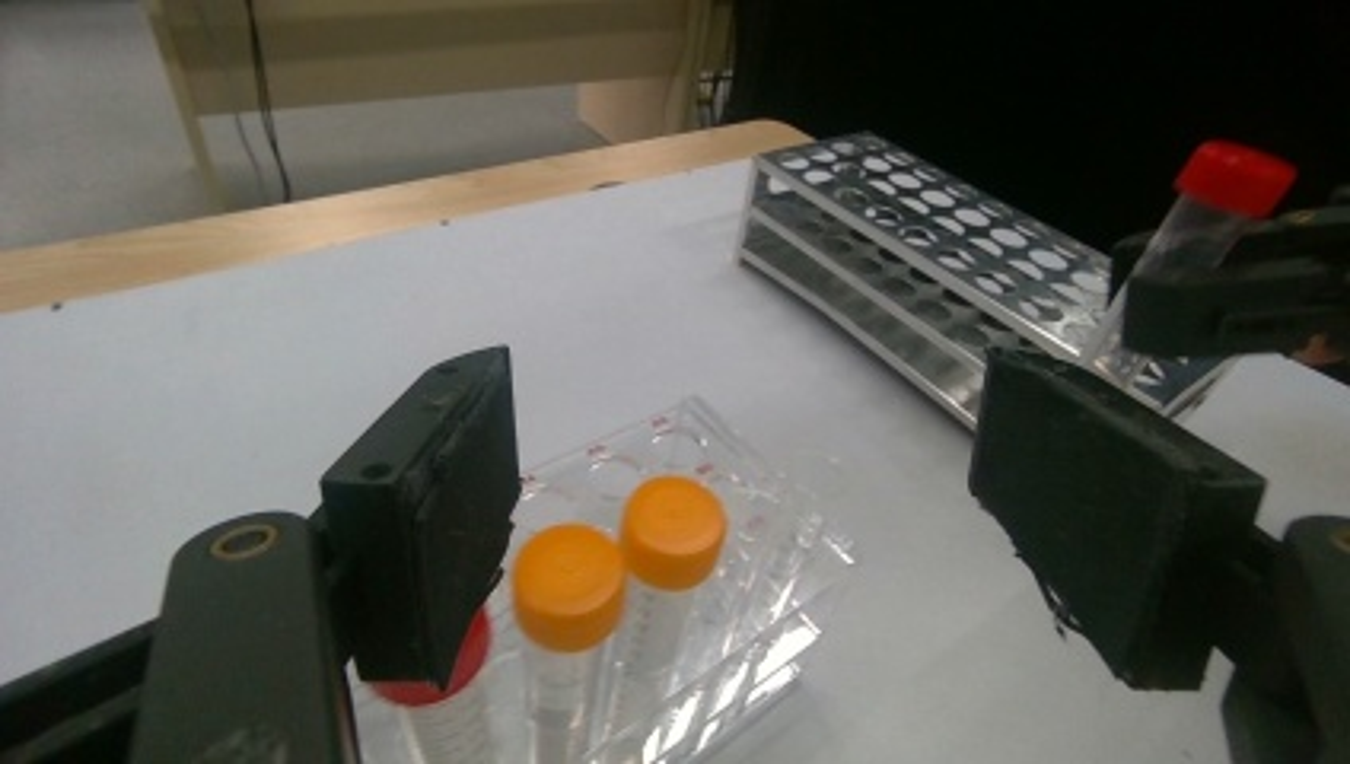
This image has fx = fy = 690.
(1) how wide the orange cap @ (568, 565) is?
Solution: 0.7 in
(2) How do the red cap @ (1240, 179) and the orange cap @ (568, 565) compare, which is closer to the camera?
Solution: the orange cap
